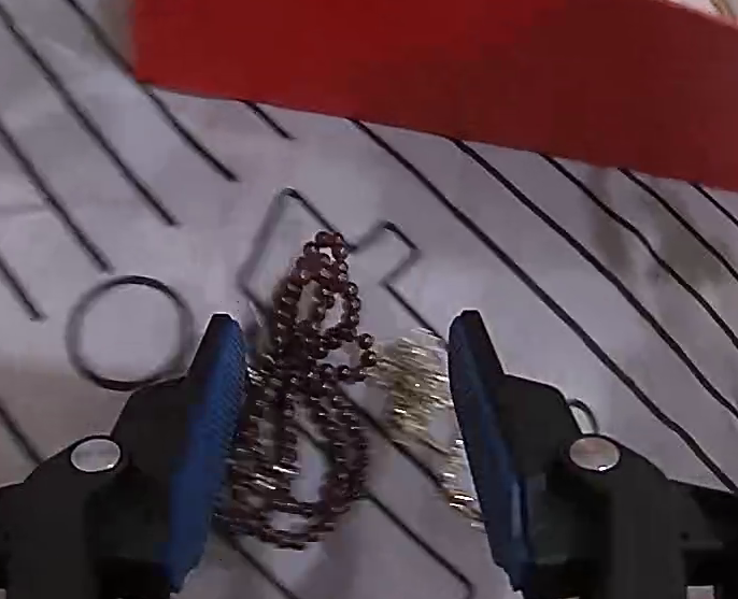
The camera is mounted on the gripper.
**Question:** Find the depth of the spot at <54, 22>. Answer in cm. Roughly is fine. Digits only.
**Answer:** 15

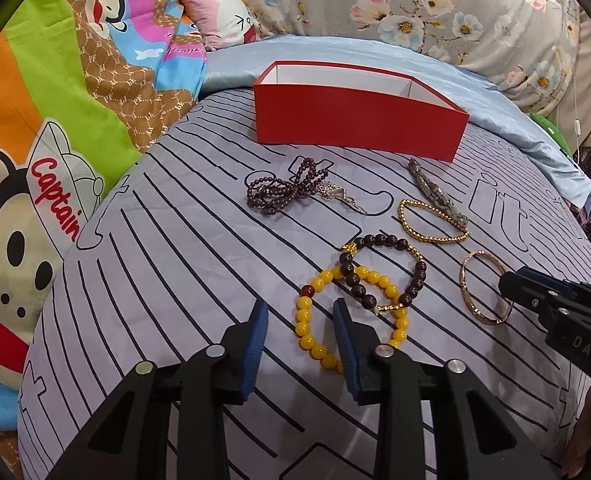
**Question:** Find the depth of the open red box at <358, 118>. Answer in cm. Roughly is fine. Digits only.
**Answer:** 21

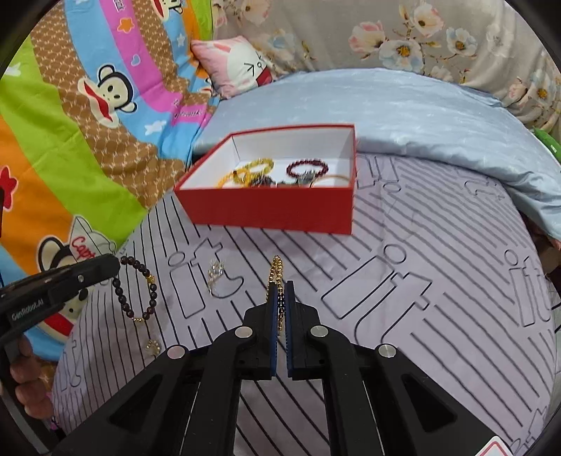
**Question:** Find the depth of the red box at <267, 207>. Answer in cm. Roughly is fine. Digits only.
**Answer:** 24

